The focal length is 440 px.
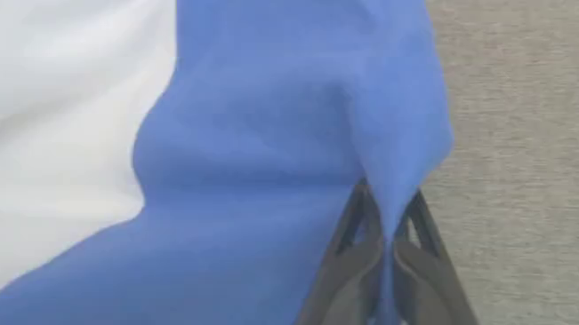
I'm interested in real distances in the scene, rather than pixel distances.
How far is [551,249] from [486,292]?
0.029 m

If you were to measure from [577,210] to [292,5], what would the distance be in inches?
5.04

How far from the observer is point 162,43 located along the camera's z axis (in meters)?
0.186

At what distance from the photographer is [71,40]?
17.7 centimetres

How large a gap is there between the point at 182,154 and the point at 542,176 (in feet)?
0.433

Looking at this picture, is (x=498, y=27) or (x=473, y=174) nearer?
(x=473, y=174)

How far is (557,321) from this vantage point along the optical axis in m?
0.135

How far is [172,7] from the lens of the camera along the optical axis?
189mm

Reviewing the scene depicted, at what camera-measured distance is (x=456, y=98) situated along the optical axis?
0.170 meters

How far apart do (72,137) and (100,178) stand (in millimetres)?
19

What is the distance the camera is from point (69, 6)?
0.582ft

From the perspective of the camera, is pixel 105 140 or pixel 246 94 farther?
pixel 105 140

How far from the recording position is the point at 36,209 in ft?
0.544

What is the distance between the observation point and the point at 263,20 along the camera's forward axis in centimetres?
16.5

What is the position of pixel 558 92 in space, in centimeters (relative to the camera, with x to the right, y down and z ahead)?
(11.0, -2.9, 16.4)

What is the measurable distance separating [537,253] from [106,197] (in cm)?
15.5

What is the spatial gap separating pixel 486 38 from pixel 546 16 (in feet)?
0.103

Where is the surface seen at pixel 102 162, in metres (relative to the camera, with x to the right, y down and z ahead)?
(-0.066, 0.000, 0.173)

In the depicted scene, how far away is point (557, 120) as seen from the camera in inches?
6.26

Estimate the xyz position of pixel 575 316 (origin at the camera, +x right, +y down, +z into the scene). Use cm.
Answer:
(9.6, 5.2, 13.4)
